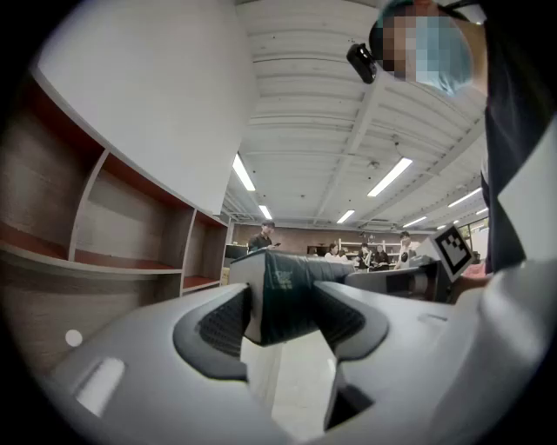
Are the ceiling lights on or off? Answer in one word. On
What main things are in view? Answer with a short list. Gripper, dark green item, shelves, people, ceiling lights, black-and-white marker
depth from camera for the pack at (x=291, y=299)
Tell me briefly. Close to 10 centimeters.
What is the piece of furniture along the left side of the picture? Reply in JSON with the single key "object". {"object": "shelving unit"}
